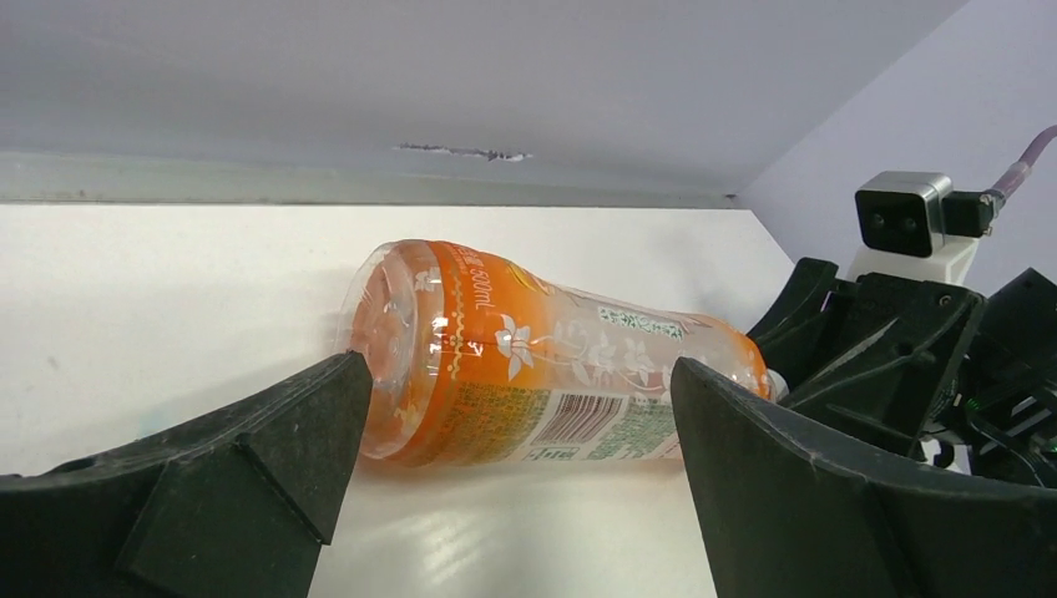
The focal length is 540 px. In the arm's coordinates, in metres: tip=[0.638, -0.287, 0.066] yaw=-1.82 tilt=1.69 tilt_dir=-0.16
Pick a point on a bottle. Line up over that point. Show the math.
Bottle: at (525, 355)
Spot straight below the gripper: (518, 365)
Offset right in the image ≈ -0.001 m
Offset up in the image ≈ 0.000 m
Image right, in the arm's axes = (cos(yaw), sin(yaw)) = (cos(-1.82), sin(-1.82)) = (-0.247, -0.969)
Image up, in the arm's axes = (-sin(yaw), cos(yaw)) = (0.969, -0.247)
Move = offset right · image right + offset up · image up = -0.001 · (-0.247, -0.969) + 0.000 · (0.969, -0.247) = (0.000, 0.001) m
Goal = tip + move = (0.638, -0.287) + (0.000, 0.001) = (0.638, -0.286) m
Distance to move = √(0.000² + 0.001²) = 0.001 m
Lined up before the move (within 0.02 m)? 0.001 < 0.02, so yes
